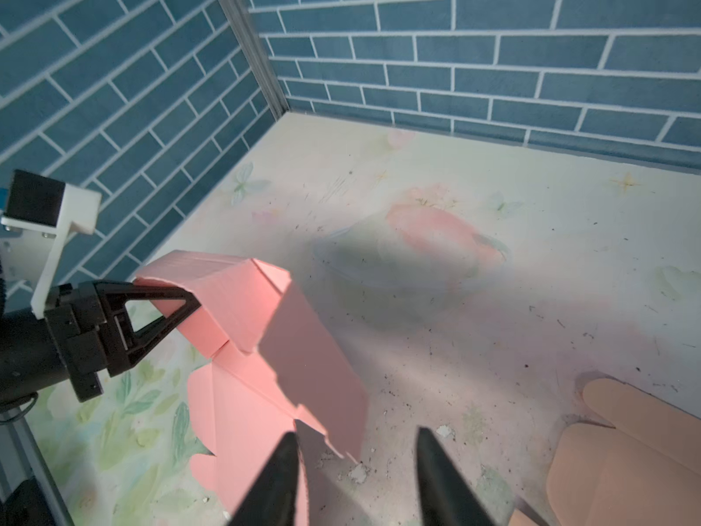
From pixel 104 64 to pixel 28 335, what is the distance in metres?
0.479

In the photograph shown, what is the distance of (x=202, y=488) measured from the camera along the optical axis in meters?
0.322

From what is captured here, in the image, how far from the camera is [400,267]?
409 mm

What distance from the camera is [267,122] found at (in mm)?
766

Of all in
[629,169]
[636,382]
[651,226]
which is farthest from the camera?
[629,169]

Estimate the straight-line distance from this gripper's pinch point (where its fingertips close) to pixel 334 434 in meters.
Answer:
0.063

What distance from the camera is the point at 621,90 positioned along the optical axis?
1.244 feet

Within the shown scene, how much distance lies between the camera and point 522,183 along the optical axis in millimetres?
430

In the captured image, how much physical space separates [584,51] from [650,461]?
0.422 m

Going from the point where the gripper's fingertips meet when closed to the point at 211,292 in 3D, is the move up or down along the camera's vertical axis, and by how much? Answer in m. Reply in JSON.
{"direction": "up", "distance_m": 0.040}

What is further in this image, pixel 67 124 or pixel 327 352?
pixel 67 124

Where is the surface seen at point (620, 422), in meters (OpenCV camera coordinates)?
(0.242, 0.134, 0.258)

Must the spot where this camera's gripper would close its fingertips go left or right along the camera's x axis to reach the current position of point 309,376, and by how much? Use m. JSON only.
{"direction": "left", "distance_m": 0.019}

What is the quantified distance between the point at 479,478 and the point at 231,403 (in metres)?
0.241

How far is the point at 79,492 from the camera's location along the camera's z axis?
14.15 inches

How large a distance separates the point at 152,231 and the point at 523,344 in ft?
2.233

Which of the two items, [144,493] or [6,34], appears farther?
[6,34]

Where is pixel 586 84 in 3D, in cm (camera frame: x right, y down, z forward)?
(30.9, -21.8, 39.5)

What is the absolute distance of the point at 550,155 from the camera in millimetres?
443

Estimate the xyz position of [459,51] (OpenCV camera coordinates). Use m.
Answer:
(0.163, -0.295, 0.455)

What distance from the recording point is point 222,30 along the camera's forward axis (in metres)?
0.620

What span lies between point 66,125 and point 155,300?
0.404 m

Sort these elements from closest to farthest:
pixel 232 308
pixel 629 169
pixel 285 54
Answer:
1. pixel 232 308
2. pixel 629 169
3. pixel 285 54

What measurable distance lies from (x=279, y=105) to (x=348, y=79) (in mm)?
230

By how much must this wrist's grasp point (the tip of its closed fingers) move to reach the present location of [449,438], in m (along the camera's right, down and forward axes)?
(0.098, 0.109, 0.195)

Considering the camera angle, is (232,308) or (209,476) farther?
(209,476)

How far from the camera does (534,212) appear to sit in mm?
400
